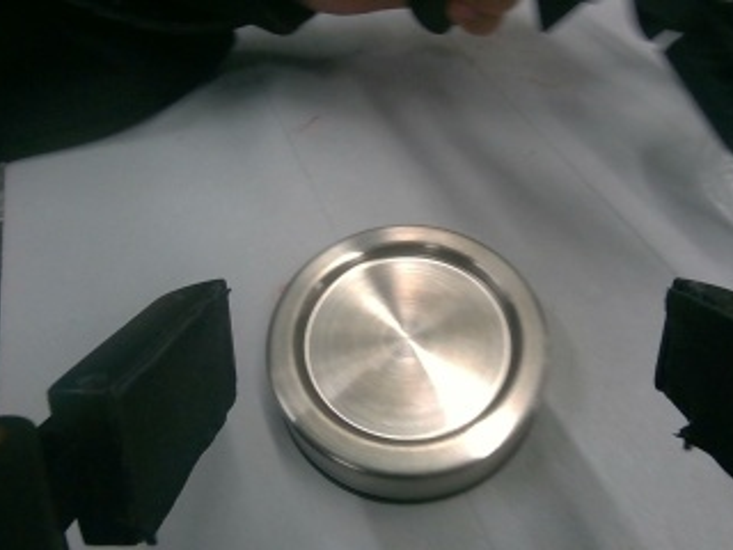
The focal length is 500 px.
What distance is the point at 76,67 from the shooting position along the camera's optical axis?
202 mm

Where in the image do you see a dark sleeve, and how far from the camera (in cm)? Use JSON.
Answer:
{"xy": [62, 56], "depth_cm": 20.0}

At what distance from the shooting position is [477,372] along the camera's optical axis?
119 millimetres

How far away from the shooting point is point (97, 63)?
0.666ft

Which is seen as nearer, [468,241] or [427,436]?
[427,436]

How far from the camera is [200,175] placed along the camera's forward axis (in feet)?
0.63

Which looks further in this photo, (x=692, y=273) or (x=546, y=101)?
(x=546, y=101)

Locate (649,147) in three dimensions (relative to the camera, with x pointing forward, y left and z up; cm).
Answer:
(18.5, -11.0, 4.9)

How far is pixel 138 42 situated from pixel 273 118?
60 mm

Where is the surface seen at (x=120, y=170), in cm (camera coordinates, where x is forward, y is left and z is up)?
(19.7, 9.4, 4.0)

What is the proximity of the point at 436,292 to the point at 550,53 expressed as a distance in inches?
6.20

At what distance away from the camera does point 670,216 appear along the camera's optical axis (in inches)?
6.51

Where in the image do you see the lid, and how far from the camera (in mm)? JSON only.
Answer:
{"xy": [408, 354], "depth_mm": 124}

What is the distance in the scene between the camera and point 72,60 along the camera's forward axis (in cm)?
20.1

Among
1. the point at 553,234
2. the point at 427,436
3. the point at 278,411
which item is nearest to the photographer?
the point at 427,436

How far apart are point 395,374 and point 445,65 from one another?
161mm

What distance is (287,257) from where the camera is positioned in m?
0.17

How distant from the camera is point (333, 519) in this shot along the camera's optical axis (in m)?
0.12

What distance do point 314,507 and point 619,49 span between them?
232 millimetres
